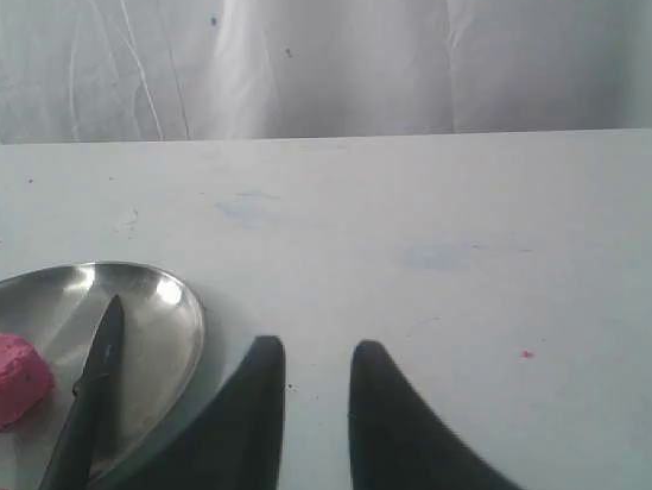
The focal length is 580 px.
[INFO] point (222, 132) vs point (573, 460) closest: point (573, 460)
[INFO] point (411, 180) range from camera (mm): 620
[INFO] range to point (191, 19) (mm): 768
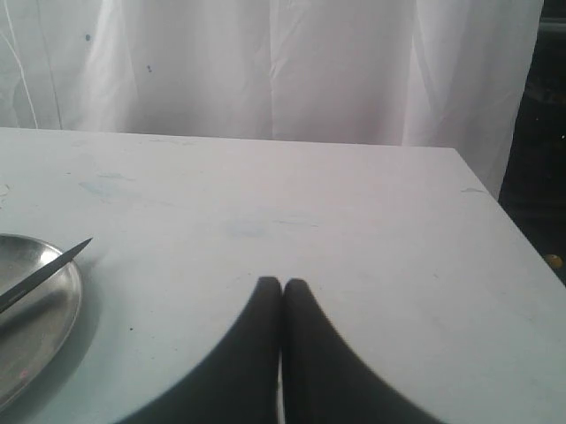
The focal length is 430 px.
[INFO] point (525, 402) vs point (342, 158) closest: point (525, 402)
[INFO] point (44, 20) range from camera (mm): 722
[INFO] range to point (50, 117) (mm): 802
